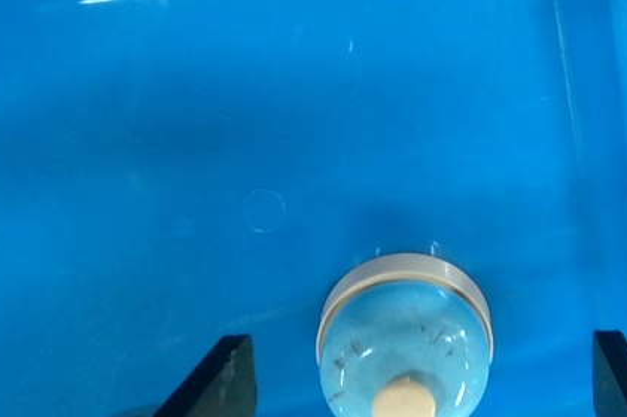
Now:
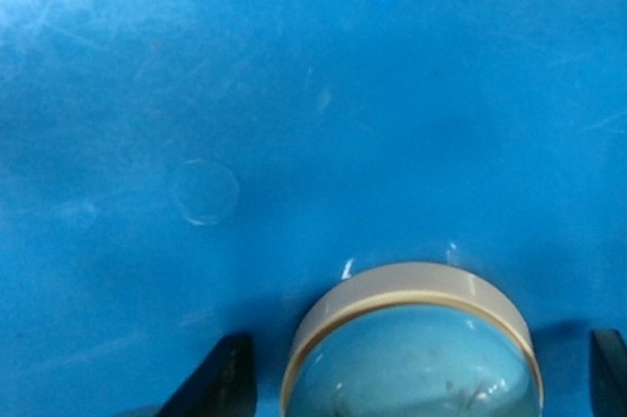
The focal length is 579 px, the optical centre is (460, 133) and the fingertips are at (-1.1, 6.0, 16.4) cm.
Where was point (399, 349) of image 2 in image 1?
[391, 307]
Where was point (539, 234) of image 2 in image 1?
[490, 231]
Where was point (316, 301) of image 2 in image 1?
[338, 281]
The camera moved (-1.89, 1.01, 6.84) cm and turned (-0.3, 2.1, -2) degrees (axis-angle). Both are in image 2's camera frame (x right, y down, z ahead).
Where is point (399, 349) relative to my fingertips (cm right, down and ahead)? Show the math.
In image 1: (391, 307)
Lens distortion: small
Corrected for the turn = (391, 307) rotated by (0.3, -2.1, 2) degrees = (363, 302)
Shift in y = 302 - 349 = -47 px
Pixels from centre = 302 - 133 = 169 px
Depth = (focal length * move down - pixels from centre * move ahead) / shift = (579 * 1.01 - 169 * 6.84) / (-47) = (584.79 - 1155.96) / (-47) = -571.17 / (-47) = 12.2 cm
Right of the camera = (x - centre x) * depth / focal length = (399 - 460) * 12.2 / 579 = -1.3 cm
Down from the camera = (y - centre y) * depth / focal length = (349 - 133) * 12.2 / 579 = 4.6 cm
Offset = (right, down, depth) - fingertips = (-1.3, 4.6, 12.2) - (-1.1, 6.0, 16.4) = (-0.2, -1.4, -4.2) cm
If I closed now, would that point be between the fingertips? no
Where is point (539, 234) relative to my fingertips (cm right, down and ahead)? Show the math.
In image 1: (490, 231)
Lens distortion: small
Corrected for the turn = (490, 231) rotated by (0.3, -2.1, 2) degrees = (465, 228)
Shift in x = 465 - 539 = -74 px
Pixels from centre = 465 - 460 = 5 px
Depth = (focal length * move right - pixels from centre * move ahead) / shift = (579 * (-1.89) - 5 * 6.84) / (-74) = (-1094.31 - 34.2) / (-74) = -1128.51 / (-74) = 15.3 cm
Right of the camera = (x - centre x) * depth / focal length = (539 - 460) * 15.3 / 579 = 2.1 cm
Down from the camera = (y - centre y) * depth / focal length = (234 - 133) * 15.3 / 579 = 2.7 cm
Offset = (right, down, depth) - fingertips = (2.1, 2.7, 15.3) - (-1.1, 6.0, 16.4) = (3.2, -3.3, -1.1) cm
If I closed now, would that point be between the fingertips? no
